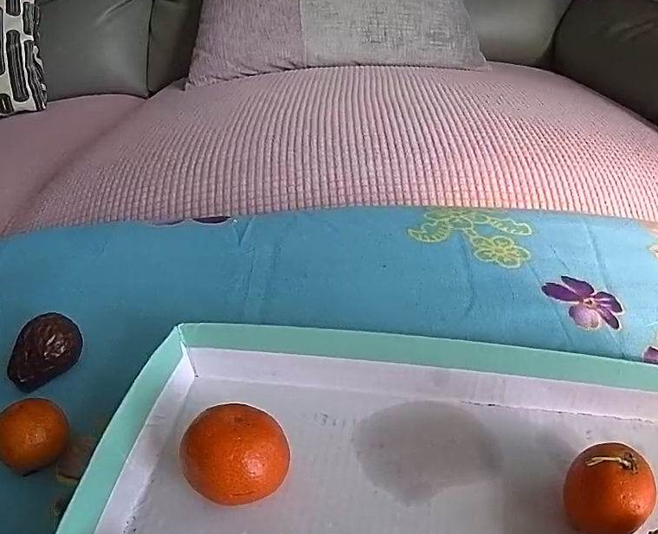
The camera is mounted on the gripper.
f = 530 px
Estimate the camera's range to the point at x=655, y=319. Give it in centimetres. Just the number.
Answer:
26.5
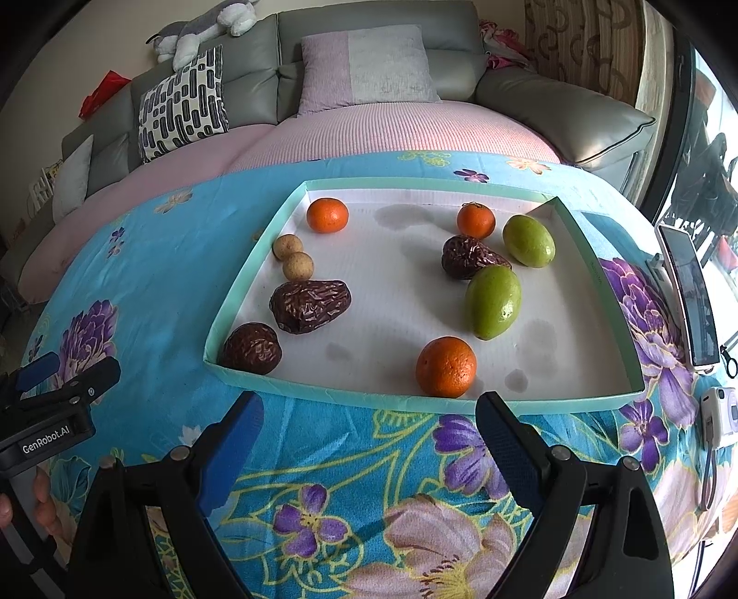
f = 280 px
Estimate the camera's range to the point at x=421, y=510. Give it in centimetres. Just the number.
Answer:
12.0
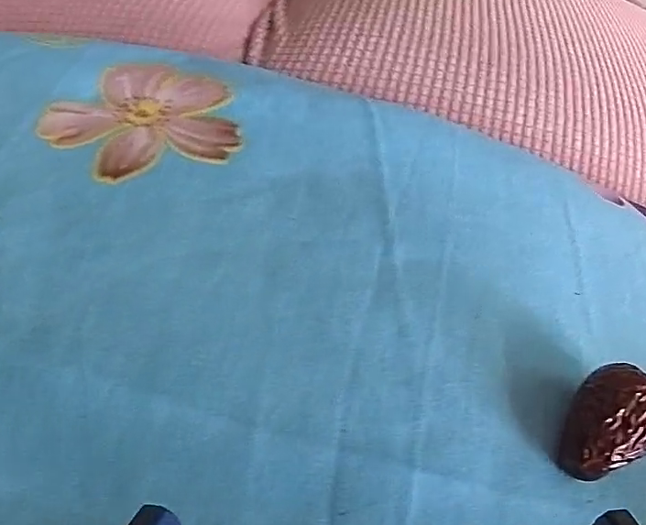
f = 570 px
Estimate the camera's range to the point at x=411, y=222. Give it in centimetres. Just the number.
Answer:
22.0
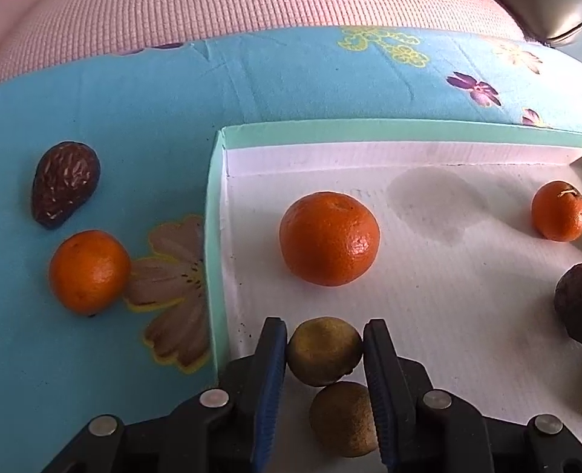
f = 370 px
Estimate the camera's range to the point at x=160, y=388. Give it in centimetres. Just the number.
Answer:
12.8
